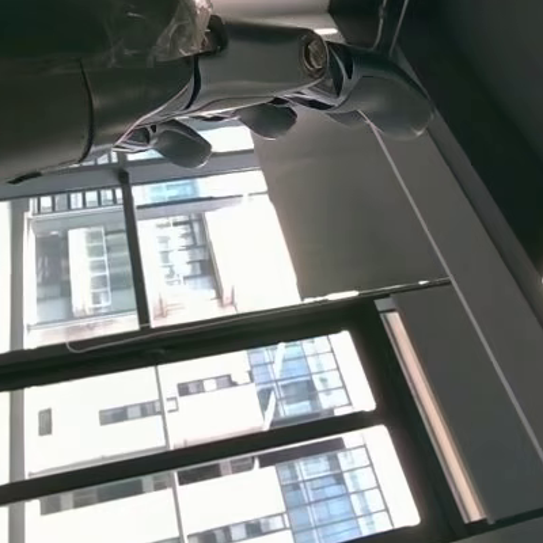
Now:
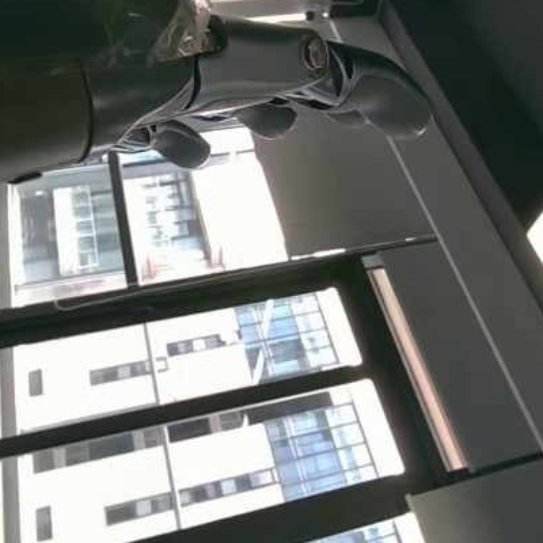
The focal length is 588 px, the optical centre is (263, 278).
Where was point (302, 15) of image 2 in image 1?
hidden
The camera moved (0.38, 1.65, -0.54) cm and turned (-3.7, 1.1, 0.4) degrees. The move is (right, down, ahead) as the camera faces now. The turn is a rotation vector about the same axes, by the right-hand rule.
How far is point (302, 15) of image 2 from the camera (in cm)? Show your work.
Match in image 1: hidden, so can't triangulate
Estimated depth ~ 362.7 cm
